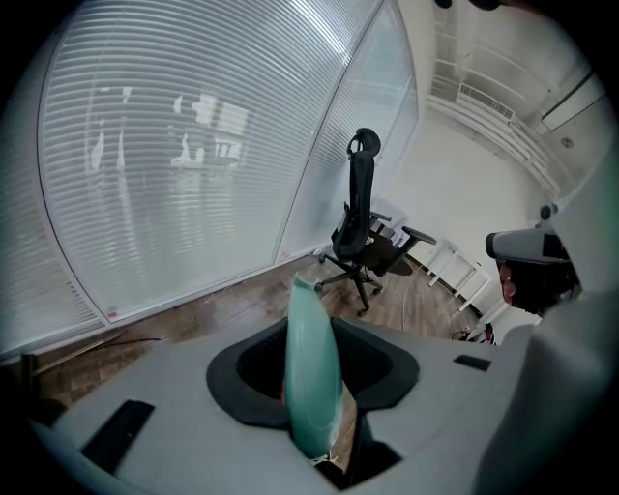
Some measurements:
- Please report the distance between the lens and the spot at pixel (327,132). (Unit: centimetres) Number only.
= 71.1
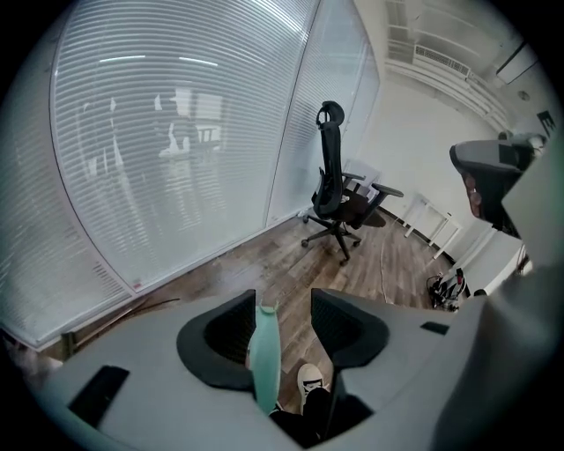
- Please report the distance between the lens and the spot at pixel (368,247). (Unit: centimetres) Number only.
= 137.9
